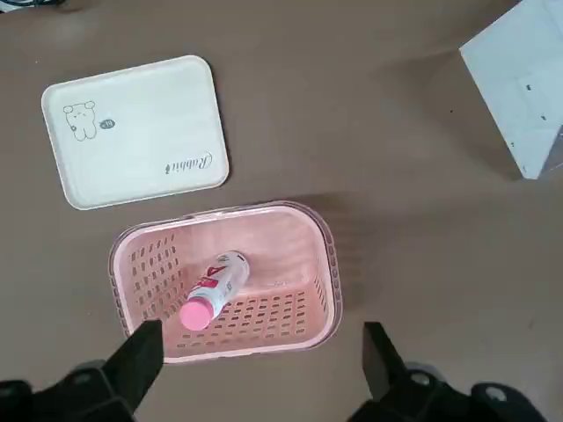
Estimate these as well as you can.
* **viewer distance to the perforated plastic pink basket located at [273, 314]:** 543 mm
* **the perforated plastic pink basket located at [273, 314] len:** 298 mm
* **the perforated plastic pink basket located at [273, 314] width across:** 200 mm
